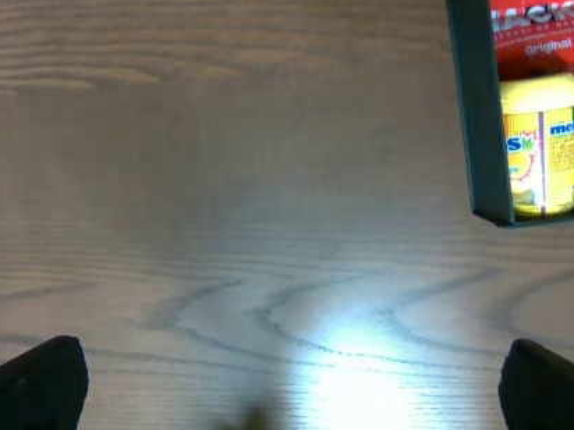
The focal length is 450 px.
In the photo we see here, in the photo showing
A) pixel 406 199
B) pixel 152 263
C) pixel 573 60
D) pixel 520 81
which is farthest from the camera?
pixel 152 263

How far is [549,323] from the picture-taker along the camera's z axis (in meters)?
0.38

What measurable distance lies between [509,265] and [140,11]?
1.262 feet

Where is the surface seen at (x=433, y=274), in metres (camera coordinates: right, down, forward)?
(0.126, 0.051, 0.389)

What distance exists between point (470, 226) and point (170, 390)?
12.22 inches

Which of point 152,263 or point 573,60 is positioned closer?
point 573,60

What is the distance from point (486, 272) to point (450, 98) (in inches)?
5.90

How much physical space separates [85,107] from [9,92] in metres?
0.08

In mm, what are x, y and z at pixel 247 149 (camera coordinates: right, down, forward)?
(-35, -57, 393)

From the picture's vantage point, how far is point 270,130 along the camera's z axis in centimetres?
38.9

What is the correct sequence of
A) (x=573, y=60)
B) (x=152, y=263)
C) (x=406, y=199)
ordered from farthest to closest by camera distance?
(x=152, y=263) > (x=406, y=199) > (x=573, y=60)

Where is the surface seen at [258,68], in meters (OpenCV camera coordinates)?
(-0.024, -0.125, 0.383)

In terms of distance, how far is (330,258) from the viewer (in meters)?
0.40

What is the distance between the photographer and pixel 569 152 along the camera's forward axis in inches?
11.46

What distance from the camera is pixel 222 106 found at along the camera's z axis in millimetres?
391

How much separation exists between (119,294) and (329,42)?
11.60 inches

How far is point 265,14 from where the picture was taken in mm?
377

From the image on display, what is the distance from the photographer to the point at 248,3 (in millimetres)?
377

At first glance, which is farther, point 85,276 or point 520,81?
point 85,276

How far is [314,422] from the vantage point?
419 millimetres

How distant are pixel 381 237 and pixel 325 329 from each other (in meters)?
0.10

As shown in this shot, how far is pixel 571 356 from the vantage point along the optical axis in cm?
38.6

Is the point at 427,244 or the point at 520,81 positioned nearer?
the point at 520,81
